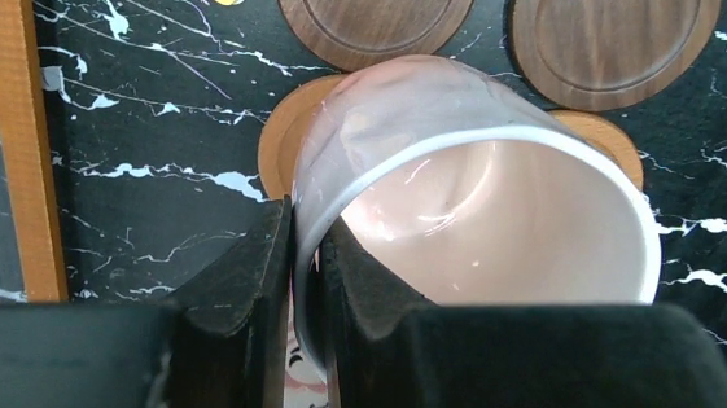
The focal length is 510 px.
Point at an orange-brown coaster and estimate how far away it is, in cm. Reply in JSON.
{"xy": [283, 136], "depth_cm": 25.3}
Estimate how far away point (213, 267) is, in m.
0.096
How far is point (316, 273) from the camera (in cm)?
11.7
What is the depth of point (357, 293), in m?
0.083
